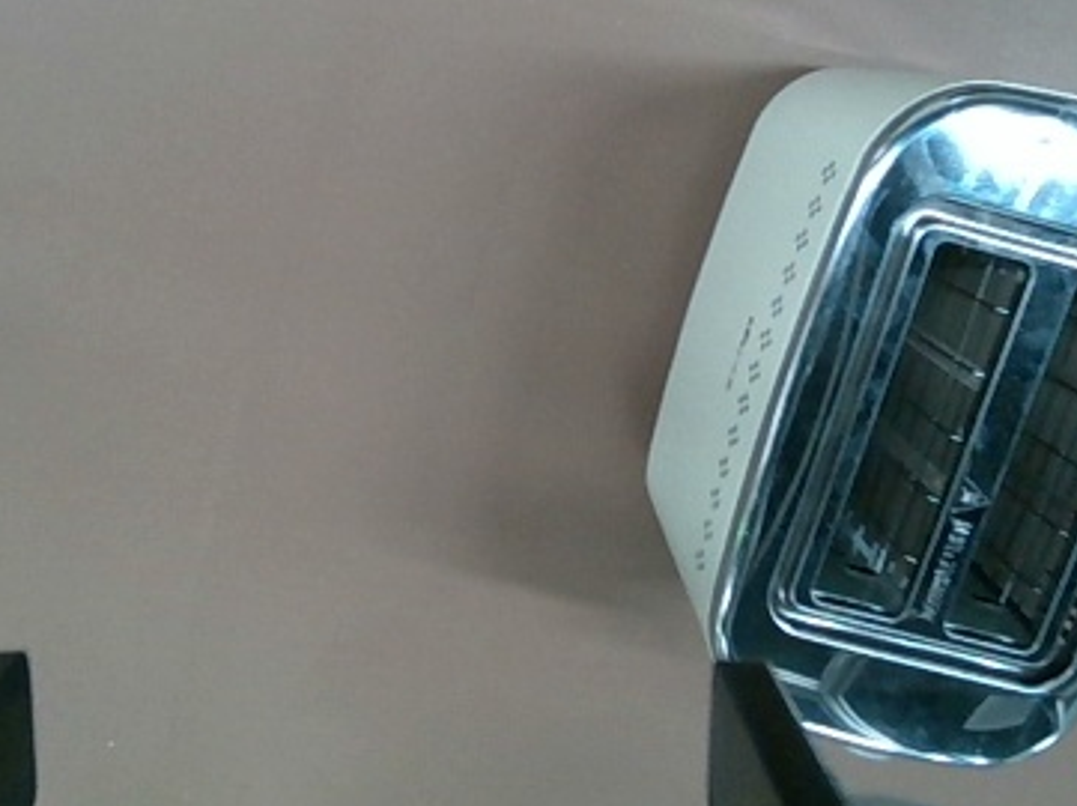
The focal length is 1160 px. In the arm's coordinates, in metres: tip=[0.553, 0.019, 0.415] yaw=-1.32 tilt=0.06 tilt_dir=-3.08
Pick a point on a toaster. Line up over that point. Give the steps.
Toaster: at (959, 410)
Going straight down, the gripper lands at: (437, 237)
Offset right in the image ≈ 0.193 m
Offset up in the image ≈ -0.041 m
Image right, in the arm's axes = (cos(yaw), sin(yaw)) = (cos(-1.32), sin(-1.32)) = (0.248, -0.969)
Image up, in the arm's axes = (-sin(yaw), cos(yaw)) = (0.969, 0.248)
Move = offset right · image right + offset up · image up = 0.193 · (0.248, -0.969) + (-0.041) · (0.969, 0.248) = (0.008, -0.197) m
Goal = tip + move = (0.553, 0.019) + (0.008, -0.197) = (0.561, -0.178) m
Distance to move = √(0.008² + (-0.197)²) = 0.197 m
Lined up to begin with (within 0.02 m)? 0.197 ≥ 0.02, so no
